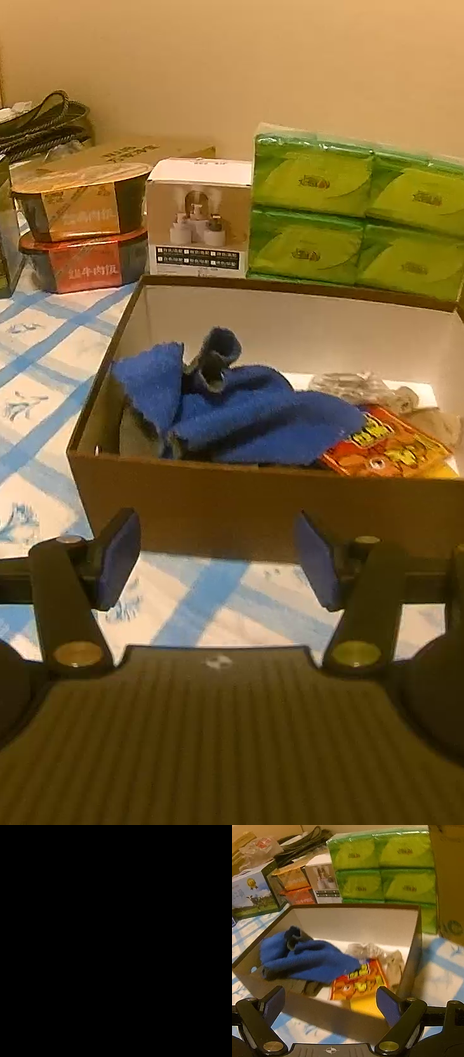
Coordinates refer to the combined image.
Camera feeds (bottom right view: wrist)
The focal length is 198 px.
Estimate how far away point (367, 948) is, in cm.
40.0
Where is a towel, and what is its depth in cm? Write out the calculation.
Position in the image: (305, 960)
Opposite edges: (260, 951), (353, 957)
Size in the image = √((353 - 260)² + (957 - 951)²) = 93 px
Physical size ≈ 20.6 cm
Depth = focal length × physical size / size in the image = 198 × 20.6 / 93 = 43.9 cm
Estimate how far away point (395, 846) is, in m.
0.371
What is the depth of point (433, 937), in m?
0.428
